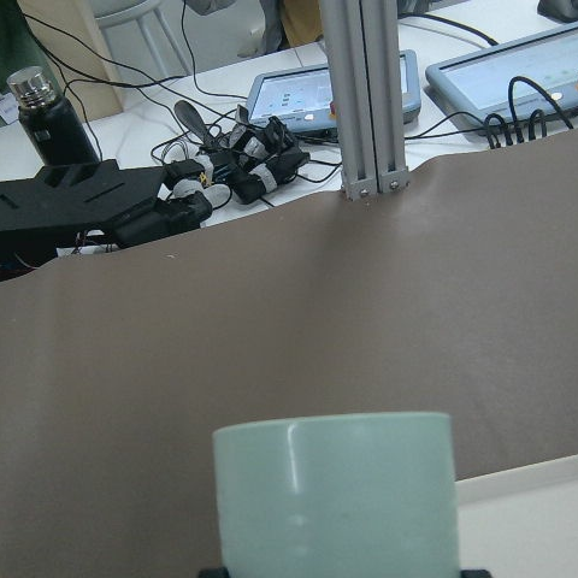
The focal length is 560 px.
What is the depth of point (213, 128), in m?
0.99
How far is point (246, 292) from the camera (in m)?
0.53
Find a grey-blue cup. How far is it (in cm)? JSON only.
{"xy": [330, 496], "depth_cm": 12.0}
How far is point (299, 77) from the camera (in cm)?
102.0
